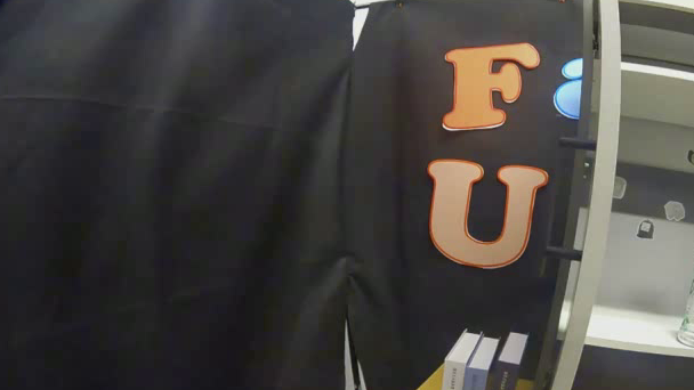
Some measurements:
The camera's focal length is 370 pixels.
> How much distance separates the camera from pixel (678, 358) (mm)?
~430 mm.
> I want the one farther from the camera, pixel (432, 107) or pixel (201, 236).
Pixel (432, 107).
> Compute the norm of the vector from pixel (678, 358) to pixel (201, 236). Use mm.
~1009 mm.
